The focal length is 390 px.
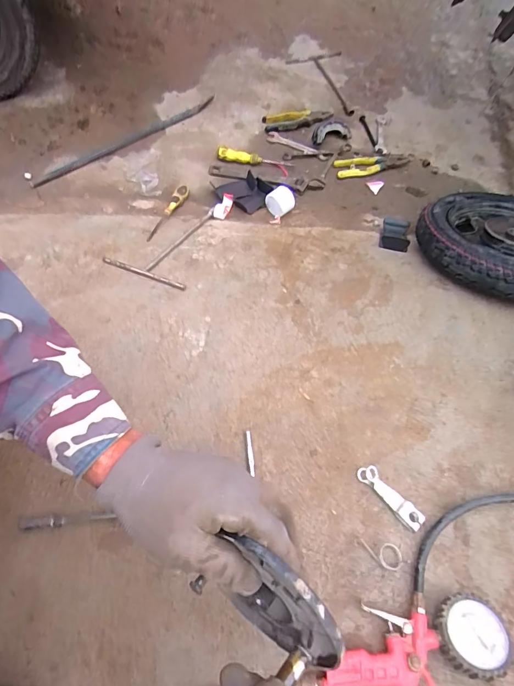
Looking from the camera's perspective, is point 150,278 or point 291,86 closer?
point 150,278

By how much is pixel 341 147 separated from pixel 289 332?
0.606 m

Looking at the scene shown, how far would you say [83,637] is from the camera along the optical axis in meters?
0.420

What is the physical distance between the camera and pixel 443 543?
47.7 cm

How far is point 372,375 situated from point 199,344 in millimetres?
288

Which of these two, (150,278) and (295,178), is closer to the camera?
(150,278)

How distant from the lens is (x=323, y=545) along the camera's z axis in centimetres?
47.7

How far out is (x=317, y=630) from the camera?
0.264 m

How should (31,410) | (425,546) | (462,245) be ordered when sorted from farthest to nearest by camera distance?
(462,245) → (425,546) → (31,410)

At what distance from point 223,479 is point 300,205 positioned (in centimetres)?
77.7

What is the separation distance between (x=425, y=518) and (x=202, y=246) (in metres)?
0.626

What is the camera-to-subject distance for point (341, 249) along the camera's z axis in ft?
2.677

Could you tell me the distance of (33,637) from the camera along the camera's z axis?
0.424 metres

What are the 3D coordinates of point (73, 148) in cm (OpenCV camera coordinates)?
(-47.6, -50.6, 100.0)

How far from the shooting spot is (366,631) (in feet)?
1.391

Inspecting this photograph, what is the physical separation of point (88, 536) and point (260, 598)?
0.283 metres

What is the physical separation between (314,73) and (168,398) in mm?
1068

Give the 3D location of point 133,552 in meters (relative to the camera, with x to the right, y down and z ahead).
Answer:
(-0.150, 0.254, 0.467)

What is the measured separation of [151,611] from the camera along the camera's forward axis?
0.432m

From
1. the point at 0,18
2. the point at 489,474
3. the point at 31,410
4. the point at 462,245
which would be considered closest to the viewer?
the point at 31,410

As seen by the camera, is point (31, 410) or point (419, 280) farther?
point (419, 280)

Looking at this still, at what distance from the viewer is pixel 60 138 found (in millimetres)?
1003

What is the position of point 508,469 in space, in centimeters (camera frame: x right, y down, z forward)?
(34.8, 17.4, 53.3)
